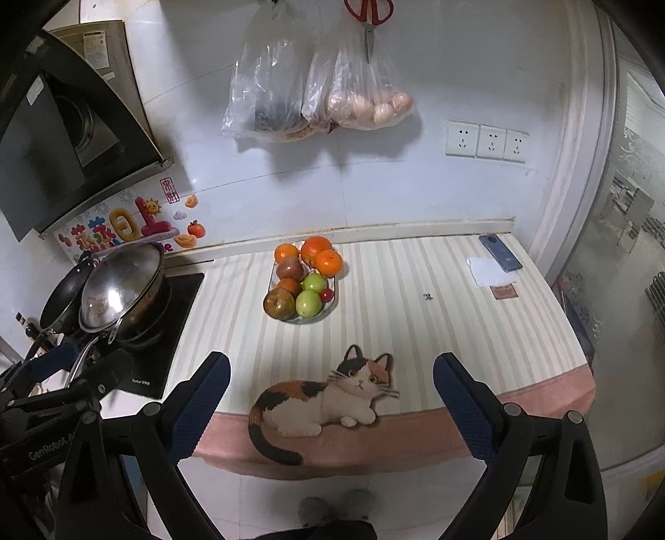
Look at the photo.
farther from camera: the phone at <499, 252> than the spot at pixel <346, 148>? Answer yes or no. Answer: yes
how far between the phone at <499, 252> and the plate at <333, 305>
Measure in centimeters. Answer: About 49.8 cm.
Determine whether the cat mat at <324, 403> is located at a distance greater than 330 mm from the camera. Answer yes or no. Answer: yes
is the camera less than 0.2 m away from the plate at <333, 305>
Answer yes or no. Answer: no
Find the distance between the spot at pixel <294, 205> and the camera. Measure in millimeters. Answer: That's 648 mm.
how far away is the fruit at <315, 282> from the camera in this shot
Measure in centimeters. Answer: That's 55.8 cm.
